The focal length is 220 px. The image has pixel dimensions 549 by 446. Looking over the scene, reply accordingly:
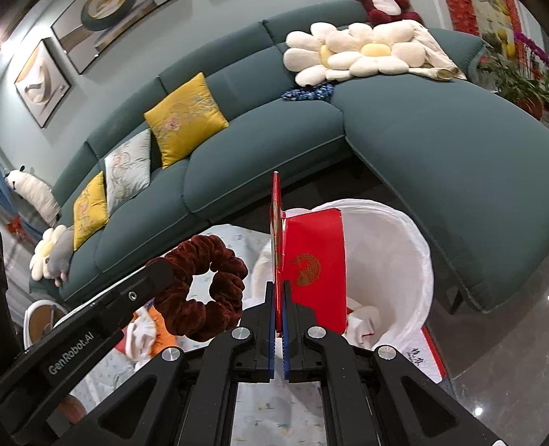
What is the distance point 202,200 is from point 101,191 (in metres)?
0.944

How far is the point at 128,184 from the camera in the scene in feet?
3.364

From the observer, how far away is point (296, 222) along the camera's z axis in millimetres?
147

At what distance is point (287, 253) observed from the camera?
14.2cm

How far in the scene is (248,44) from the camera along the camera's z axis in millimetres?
1018

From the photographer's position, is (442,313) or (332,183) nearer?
(442,313)

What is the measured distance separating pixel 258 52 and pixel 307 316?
143.1 cm

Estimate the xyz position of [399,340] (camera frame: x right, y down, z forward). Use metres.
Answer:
(0.135, 0.125, 0.189)

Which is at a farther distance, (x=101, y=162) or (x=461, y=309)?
(x=101, y=162)

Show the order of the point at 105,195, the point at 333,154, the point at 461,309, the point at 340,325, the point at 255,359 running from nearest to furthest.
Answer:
the point at 255,359 < the point at 340,325 < the point at 461,309 < the point at 333,154 < the point at 105,195

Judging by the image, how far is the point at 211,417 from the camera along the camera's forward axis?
0.132ft

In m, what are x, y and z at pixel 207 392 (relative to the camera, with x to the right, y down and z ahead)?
(-0.020, 0.048, 0.049)

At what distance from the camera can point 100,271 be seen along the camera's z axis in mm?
953

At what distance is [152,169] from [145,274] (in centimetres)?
129.0

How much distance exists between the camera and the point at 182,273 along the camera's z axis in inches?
6.02

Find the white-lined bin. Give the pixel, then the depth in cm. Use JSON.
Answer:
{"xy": [404, 251], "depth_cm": 29.5}

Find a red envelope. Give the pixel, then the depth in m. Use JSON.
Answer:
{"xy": [313, 266], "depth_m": 0.137}

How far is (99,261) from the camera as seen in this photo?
938 millimetres

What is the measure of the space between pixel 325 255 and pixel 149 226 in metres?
0.940
